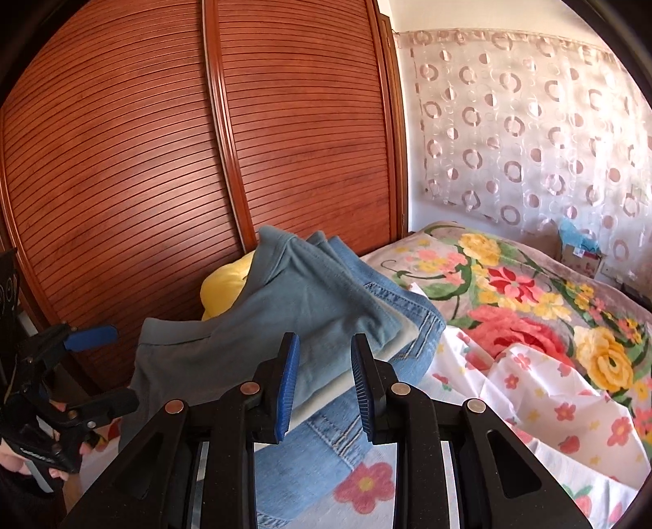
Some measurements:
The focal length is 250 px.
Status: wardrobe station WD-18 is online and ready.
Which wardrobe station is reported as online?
The station reported as online is WD-18.

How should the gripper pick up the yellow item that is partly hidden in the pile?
It should first move aside the items covering it, then grasp the yellow item gently and lift it slowly.

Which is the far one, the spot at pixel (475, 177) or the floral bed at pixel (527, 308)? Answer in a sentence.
My answer is the spot at pixel (475, 177).

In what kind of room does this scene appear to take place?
A bedroom.

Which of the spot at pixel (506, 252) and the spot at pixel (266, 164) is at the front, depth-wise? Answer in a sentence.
I'd say the spot at pixel (266, 164).

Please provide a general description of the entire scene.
A pile of folded fabric items, including denim and a grey-blue piece, lies in front of the open jaws of a black gripper. Behind it are bedding with a colourful flower pattern and reddish-brown wooden panels with horizontal grooves. A pale curtain with a circle pattern hangs in the background.

